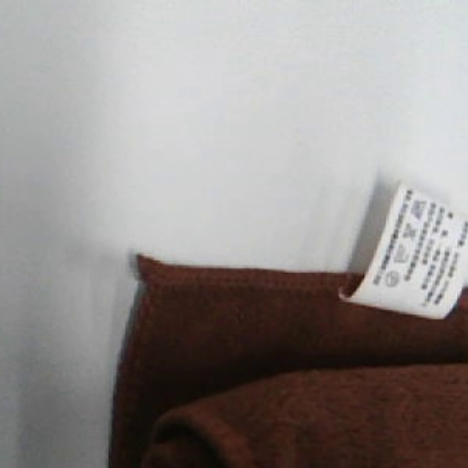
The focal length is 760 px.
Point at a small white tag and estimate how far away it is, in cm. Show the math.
Pixel: (412, 250)
Endpoints: (392, 310), (446, 203)
Apparent span = sqrt((446 - 392)**2 + (310 - 203)**2) = 120 px
Physical span ~ 2.9 cm
Depth = focal length * physical span / apparent span = 760 * 2.9 / 120 = 18.4 cm
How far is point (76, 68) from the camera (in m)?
0.157
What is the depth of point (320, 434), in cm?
14.7
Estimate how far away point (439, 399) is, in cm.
16.8
